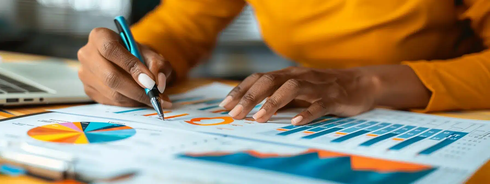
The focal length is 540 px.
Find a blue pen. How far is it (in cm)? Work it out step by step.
Position in the image: (137, 53)
Edges: (118, 16), (164, 119)
Apparent size = √((164 − 118)² + (119 − 16)²) = 113 px
Physical size ≈ 13.0 cm
Depth = focal length × physical size / apparent size = 540 × 13.0 / 113 = 62.1 cm
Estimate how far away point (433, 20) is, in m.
0.742
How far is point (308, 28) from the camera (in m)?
0.842
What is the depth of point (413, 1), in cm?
72.5
